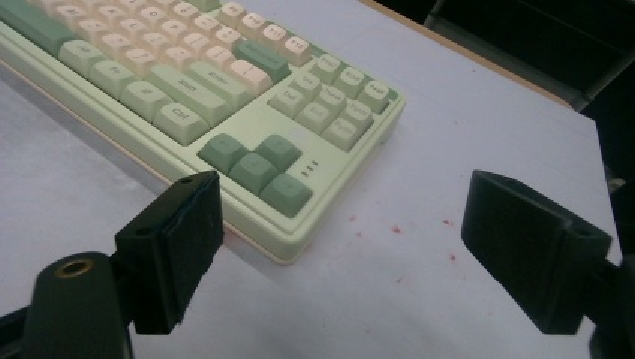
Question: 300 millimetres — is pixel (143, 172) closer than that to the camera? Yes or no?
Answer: yes

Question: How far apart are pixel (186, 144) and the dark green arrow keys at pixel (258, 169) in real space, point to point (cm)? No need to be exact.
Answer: 4 centimetres

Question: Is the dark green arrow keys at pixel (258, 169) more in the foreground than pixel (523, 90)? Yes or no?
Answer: yes

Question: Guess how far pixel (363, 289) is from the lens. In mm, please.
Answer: 162 millimetres

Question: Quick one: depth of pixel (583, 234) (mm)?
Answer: 65 millimetres

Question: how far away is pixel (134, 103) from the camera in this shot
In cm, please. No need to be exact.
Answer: 17 centimetres

